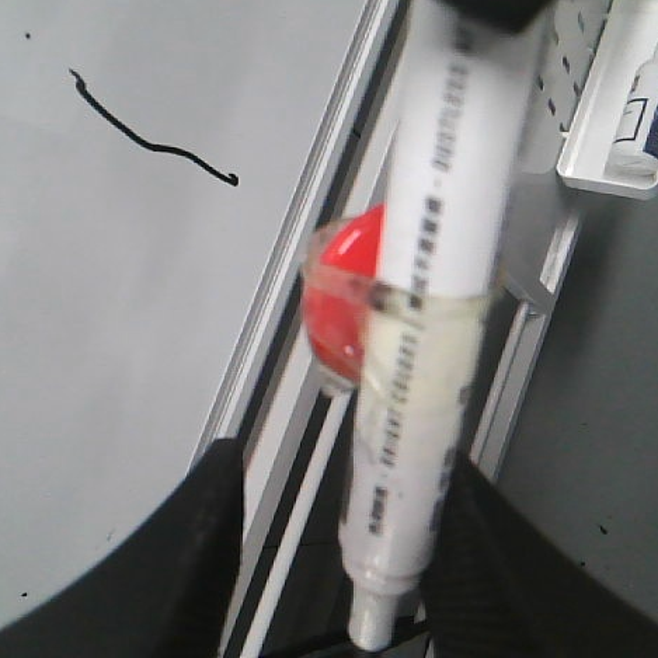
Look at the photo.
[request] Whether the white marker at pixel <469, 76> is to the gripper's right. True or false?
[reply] True.
